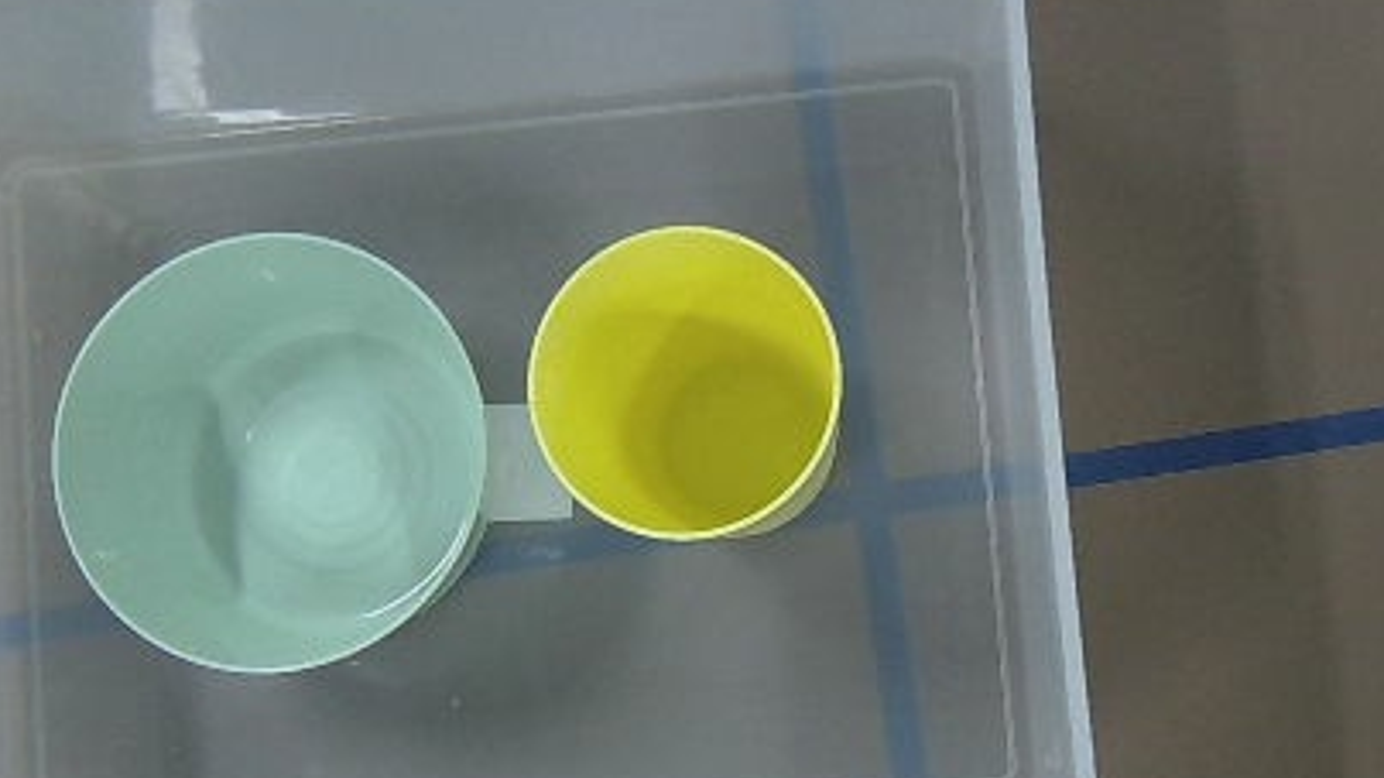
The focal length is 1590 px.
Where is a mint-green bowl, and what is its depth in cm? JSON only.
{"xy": [268, 436], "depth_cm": 47.6}
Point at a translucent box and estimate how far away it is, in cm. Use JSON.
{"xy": [474, 87], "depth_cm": 46.7}
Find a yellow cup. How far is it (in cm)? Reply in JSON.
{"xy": [686, 361], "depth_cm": 46.0}
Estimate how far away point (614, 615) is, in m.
0.468
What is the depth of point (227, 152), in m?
0.483
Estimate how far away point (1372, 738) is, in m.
0.454
